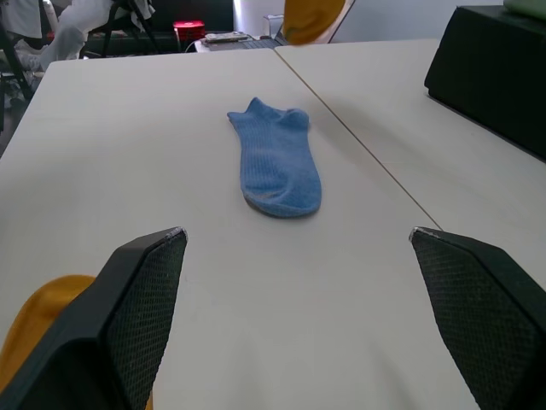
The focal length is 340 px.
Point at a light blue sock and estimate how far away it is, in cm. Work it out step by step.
Pixel: (279, 175)
Edges: (241, 163), (309, 151)
Size in the image = sqrt((309 - 241)**2 + (163 - 151)**2) = 69 px
Actual size ~ 7.1 cm
Depth = focal length * actual size / size in the image = 340 * 7.1 / 69 = 35.0 cm
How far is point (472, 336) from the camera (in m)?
0.073
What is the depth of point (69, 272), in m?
0.241
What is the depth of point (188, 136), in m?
0.387
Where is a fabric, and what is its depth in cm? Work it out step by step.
Pixel: (308, 17)
Edges: (283, 22), (333, 22)
Size in the image = 333 - 283 = 50 px
Actual size ~ 5.7 cm
Depth = focal length * actual size / size in the image = 340 * 5.7 / 50 = 38.8 cm
